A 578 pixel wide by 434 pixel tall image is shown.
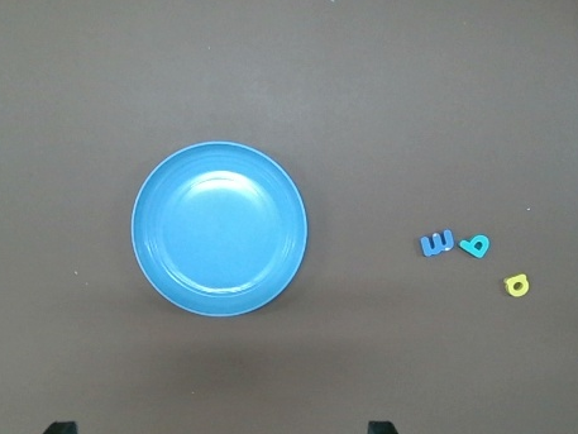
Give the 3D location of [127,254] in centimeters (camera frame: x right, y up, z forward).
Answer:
(-19.2, -4.5, 56.7)

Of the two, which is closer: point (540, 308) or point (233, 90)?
point (233, 90)

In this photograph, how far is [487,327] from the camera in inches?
23.51

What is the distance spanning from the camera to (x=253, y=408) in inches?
23.06

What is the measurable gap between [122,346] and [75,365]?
0.063 metres

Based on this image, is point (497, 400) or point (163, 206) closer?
point (163, 206)

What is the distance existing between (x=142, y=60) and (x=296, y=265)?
0.953ft

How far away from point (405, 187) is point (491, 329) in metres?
0.202

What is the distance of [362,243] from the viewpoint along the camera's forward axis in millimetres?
583

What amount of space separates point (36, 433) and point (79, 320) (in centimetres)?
15.6

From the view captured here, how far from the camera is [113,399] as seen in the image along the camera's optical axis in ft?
1.887

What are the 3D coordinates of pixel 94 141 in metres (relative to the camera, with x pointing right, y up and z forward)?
(-0.225, 0.087, 0.556)

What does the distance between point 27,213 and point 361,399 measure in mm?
458

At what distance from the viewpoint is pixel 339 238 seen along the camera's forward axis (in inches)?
22.85

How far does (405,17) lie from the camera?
1.869ft

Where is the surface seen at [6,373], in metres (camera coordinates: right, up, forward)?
(-0.346, -0.192, 0.566)

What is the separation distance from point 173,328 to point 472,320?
0.359 meters

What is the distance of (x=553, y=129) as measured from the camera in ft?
1.927

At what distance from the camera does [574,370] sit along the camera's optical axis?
60.7 cm

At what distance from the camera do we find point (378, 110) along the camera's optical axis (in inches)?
22.60

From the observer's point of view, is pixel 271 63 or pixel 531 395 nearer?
pixel 271 63
